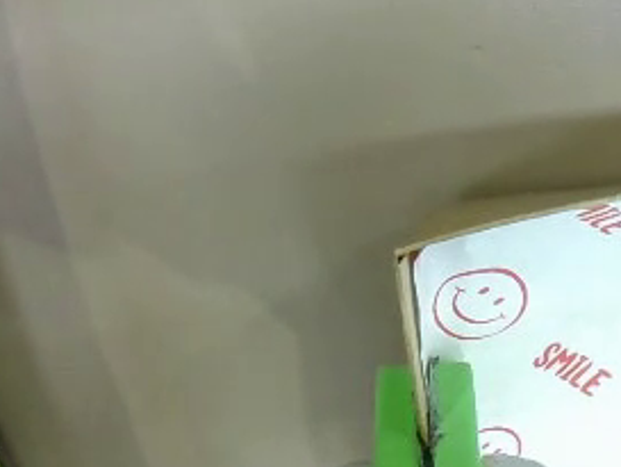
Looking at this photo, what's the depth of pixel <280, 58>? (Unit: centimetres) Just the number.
14.3
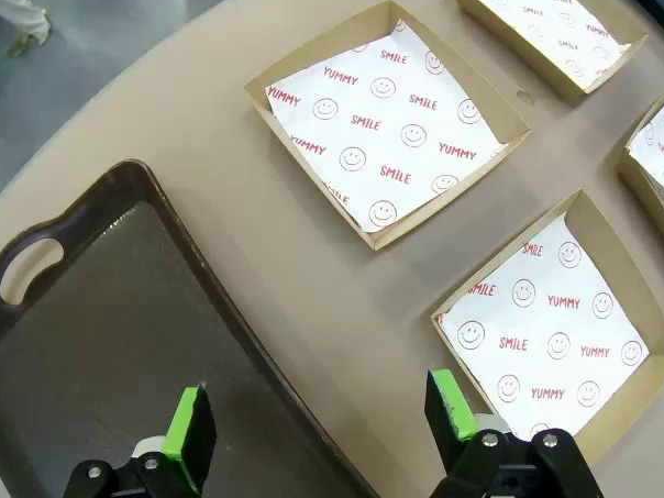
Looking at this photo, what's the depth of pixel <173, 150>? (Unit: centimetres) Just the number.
27.6
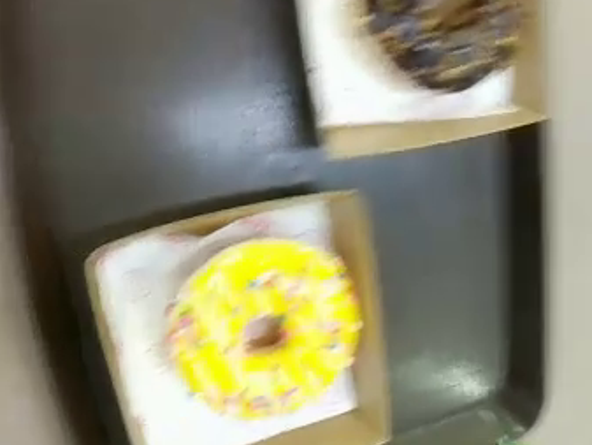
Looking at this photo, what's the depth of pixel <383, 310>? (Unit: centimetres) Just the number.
36.0
